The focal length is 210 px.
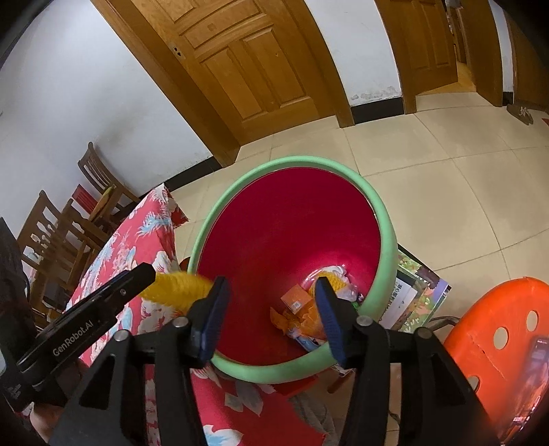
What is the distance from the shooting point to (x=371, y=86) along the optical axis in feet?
2.963

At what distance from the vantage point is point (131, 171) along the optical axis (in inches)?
61.54

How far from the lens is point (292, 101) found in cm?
124.9

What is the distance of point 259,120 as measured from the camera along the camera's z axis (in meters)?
1.390

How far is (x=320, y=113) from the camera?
4.226 ft

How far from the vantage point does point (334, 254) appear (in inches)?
14.85

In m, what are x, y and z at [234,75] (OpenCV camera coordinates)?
(-0.253, -1.001, 1.109)

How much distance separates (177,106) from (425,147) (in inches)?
57.50

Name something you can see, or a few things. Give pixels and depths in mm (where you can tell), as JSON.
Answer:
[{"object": "orange plastic stool", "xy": [498, 326]}, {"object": "printed board", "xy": [419, 295], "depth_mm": 302}, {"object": "small orange box", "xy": [299, 305], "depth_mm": 359}]

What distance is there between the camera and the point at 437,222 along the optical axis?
23.83 inches

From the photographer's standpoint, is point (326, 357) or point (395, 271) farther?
point (395, 271)

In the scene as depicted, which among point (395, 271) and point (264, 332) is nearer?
point (395, 271)

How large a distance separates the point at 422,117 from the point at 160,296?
1.447m

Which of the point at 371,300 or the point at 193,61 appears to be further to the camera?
the point at 193,61

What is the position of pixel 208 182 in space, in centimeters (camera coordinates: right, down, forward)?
(-47.9, -34.0, 150.8)

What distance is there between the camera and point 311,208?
11.73 inches

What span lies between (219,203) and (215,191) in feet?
3.816

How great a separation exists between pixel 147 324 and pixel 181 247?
43.78 inches
